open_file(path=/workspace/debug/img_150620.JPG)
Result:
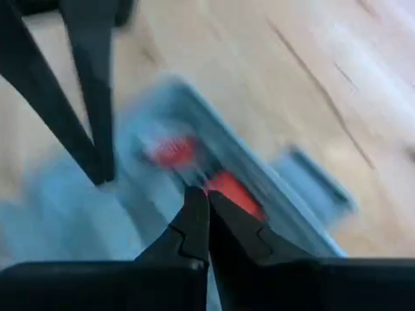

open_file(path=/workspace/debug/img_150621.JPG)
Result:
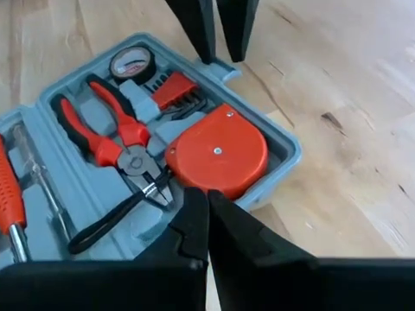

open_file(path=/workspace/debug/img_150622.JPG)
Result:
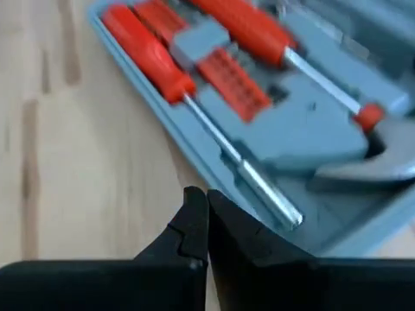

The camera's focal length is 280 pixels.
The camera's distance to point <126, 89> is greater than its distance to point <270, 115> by 3.7 centimetres.
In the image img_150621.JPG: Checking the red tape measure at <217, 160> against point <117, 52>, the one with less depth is the red tape measure at <217, 160>.
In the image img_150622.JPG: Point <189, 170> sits 15.2 centimetres from the camera.
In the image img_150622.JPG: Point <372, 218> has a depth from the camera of 11.7 centimetres.
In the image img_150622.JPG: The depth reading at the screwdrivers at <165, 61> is 16.5 centimetres.
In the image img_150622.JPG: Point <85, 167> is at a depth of 15.8 centimetres.
